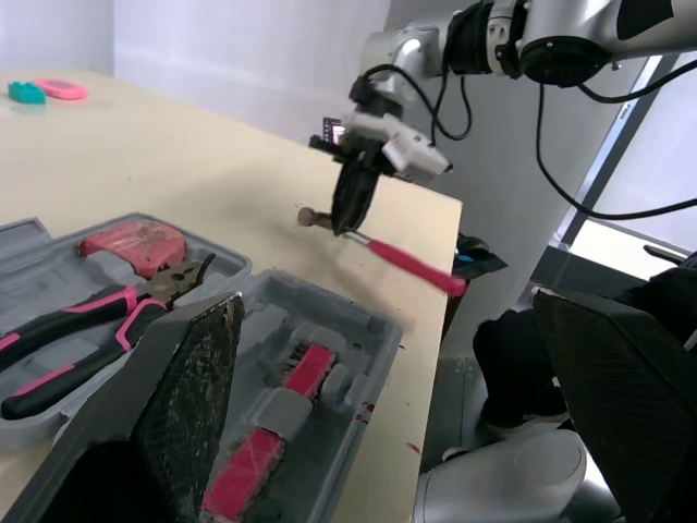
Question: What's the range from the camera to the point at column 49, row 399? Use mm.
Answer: about 189mm

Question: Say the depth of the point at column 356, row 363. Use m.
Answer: about 0.270m

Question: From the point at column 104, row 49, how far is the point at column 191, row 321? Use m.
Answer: about 1.056m

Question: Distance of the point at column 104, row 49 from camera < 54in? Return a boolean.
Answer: true

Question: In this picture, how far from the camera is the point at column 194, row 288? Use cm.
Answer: about 28.9cm

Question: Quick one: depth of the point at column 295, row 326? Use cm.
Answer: about 29.2cm

